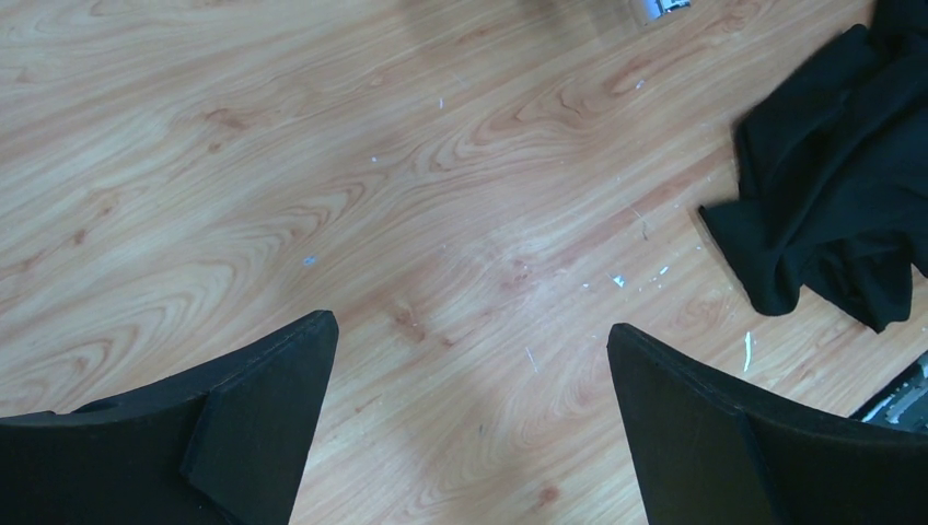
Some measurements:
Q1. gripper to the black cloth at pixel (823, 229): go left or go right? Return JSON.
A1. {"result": "right"}

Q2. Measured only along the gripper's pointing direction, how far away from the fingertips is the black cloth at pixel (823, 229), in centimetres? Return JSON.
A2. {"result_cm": 17.5}

